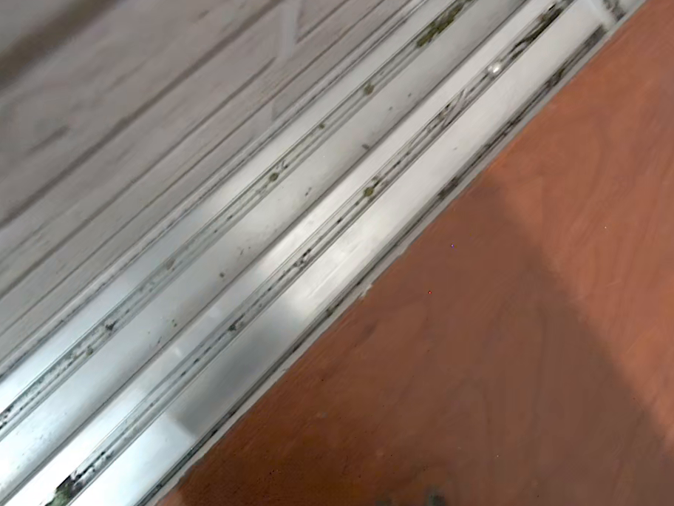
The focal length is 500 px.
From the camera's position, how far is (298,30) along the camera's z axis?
0.168 metres

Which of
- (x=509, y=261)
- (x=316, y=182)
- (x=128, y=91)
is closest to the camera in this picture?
(x=128, y=91)

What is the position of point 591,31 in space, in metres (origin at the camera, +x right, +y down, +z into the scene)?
(0.158, -0.128, 0.283)

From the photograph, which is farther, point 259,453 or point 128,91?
point 259,453

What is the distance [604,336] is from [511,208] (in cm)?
8.7

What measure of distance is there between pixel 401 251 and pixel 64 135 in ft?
0.550

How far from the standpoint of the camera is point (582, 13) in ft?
0.929

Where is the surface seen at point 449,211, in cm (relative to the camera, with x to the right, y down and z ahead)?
(5.9, -2.0, 24.8)

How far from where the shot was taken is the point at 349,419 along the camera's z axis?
0.784 feet

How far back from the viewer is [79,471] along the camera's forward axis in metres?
0.243

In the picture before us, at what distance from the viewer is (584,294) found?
0.260 metres

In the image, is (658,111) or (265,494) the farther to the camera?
(658,111)

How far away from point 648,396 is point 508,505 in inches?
4.00

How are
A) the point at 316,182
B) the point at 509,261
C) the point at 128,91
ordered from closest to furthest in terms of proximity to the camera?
the point at 128,91 < the point at 509,261 < the point at 316,182

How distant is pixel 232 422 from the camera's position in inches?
9.15

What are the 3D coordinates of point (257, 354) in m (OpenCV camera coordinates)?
(-0.036, 0.045, 0.249)

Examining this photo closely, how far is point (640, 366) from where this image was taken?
26.5 centimetres

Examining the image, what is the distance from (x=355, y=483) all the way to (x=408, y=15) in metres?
0.243

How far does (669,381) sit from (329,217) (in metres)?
0.216

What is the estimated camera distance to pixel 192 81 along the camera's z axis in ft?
0.444

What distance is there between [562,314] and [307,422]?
14.2 cm

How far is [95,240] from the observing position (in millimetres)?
199

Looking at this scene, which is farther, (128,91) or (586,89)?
(586,89)
